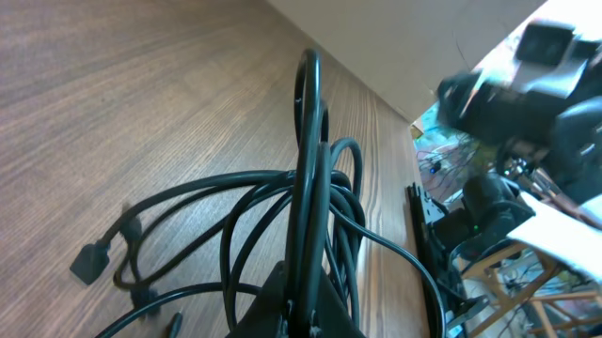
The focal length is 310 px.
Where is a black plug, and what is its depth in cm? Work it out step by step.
Location: (90, 262)
Edge pixels: (79, 252), (102, 269)
Size in pixels = sqrt((102 - 79)^2 + (269 - 252)^2) = 29 px
Actual size: about 2.0 cm
Distance from the camera = focal length * actual size / size in pixels = 310 * 2.0 / 29 = 21.4 cm
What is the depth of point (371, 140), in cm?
66.7
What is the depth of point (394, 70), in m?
0.871
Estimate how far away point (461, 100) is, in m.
0.330
